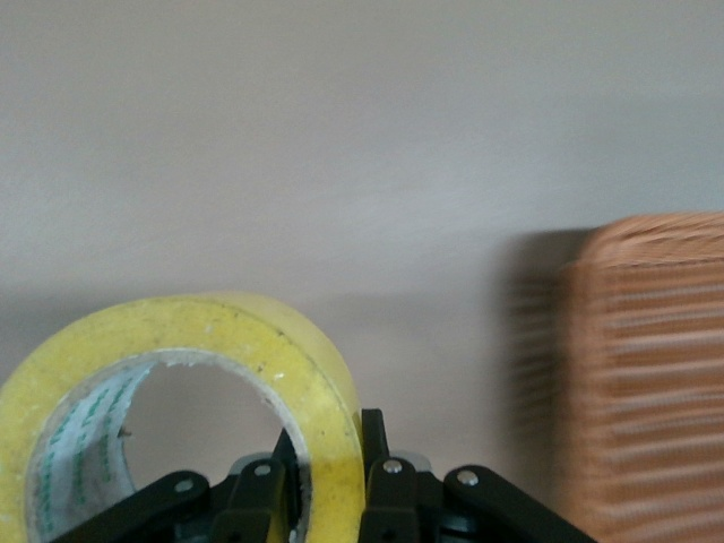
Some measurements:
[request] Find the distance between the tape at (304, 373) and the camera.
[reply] Approximately 0.119 meters.
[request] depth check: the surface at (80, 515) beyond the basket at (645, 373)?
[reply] Nope.
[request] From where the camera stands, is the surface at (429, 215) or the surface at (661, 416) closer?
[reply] The surface at (429, 215).
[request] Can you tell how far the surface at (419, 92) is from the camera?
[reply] Approximately 0.287 meters.
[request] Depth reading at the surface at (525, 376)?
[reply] Approximately 0.309 meters.
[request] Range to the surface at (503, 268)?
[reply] Approximately 0.303 meters.
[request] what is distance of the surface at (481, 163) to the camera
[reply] Approximately 0.298 meters.
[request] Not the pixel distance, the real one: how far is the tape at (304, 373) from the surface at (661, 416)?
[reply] Approximately 0.342 meters.
